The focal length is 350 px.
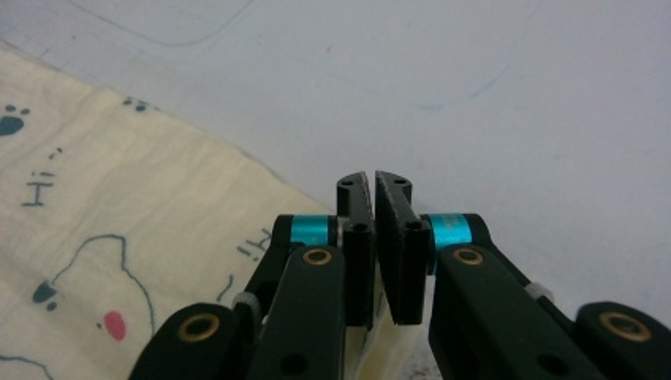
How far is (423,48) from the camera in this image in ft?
0.518

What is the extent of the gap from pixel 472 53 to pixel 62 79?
20.1 centimetres

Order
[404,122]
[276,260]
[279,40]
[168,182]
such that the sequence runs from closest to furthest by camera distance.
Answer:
[276,260]
[168,182]
[404,122]
[279,40]

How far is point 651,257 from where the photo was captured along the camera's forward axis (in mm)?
109

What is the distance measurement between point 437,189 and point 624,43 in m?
0.108

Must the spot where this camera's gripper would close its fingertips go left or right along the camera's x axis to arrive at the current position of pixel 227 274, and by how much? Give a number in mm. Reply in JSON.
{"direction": "left", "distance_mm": 40}

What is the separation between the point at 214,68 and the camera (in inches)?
6.57

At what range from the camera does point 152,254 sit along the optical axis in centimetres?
10.1

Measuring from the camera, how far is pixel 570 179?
12.3 cm

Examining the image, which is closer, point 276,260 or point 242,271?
point 276,260

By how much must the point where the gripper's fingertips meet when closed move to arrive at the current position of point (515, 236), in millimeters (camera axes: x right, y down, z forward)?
(52, 10, 4)

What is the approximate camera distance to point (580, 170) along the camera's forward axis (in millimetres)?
124

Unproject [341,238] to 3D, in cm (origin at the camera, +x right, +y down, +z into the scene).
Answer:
(0.1, 1.1, 8.0)

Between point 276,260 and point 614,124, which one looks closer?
point 276,260

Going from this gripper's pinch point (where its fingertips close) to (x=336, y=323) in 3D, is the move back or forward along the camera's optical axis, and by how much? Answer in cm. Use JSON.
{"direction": "back", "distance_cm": 6.1}

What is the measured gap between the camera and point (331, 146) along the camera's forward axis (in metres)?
0.140

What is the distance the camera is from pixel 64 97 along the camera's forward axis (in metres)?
0.168

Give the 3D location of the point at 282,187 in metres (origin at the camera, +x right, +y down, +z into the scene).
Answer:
(-0.020, -0.001, 0.130)

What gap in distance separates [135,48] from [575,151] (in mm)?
211

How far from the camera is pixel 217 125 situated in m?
0.151

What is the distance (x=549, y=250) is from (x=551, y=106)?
0.061 m

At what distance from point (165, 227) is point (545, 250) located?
0.123 m

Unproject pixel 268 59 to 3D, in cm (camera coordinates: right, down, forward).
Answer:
(-3.2, -6.3, 16.6)

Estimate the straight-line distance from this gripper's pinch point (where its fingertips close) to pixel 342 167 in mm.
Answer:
29

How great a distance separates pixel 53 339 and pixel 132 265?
52 millimetres

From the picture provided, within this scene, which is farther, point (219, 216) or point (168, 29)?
point (168, 29)

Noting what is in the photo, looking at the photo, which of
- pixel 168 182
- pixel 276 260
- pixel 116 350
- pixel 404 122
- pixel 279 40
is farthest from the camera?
pixel 279 40
